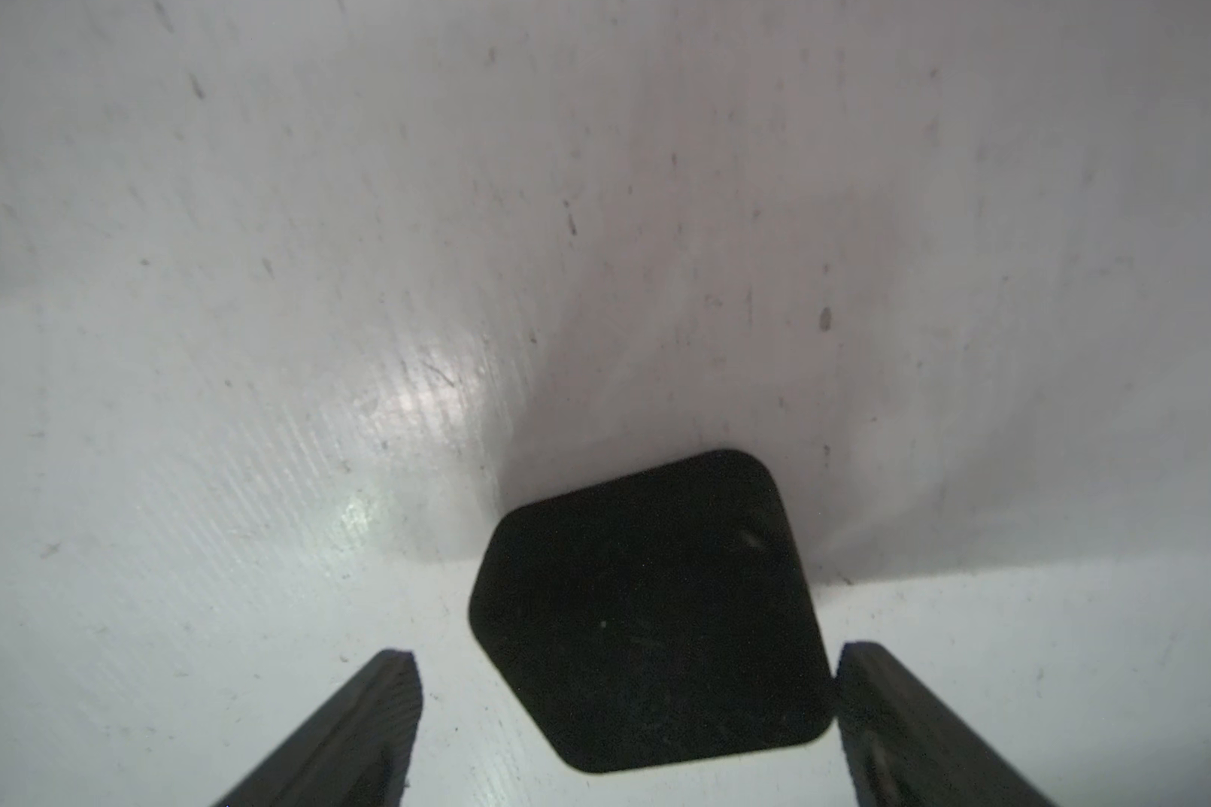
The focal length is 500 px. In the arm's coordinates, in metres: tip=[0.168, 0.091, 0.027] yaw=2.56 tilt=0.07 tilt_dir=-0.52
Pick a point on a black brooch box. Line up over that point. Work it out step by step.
Black brooch box: at (648, 608)
Spot straight below the gripper: (597, 664)
Error right in the picture ≈ 0.008 m
Error up in the picture ≈ 0.023 m
Picture right, in the arm's axes = (cos(yaw), sin(yaw)) = (cos(2.56), sin(2.56)) = (-0.836, 0.549)
Picture up, in the arm's axes = (-sin(yaw), cos(yaw)) = (-0.549, -0.836)
Move = error right * picture right + error up * picture up = 0.008 * (-0.836, 0.549) + 0.023 * (-0.549, -0.836) = (-0.019, -0.015) m
New position = tip + move = (0.168, 0.091) + (-0.019, -0.015) = (0.149, 0.076) m
Distance to move = sqrt((-0.019)^2 + (-0.015)^2) = 0.024 m
Lined up to begin with (within 0.02 m)? 0.024 >= 0.02, so no
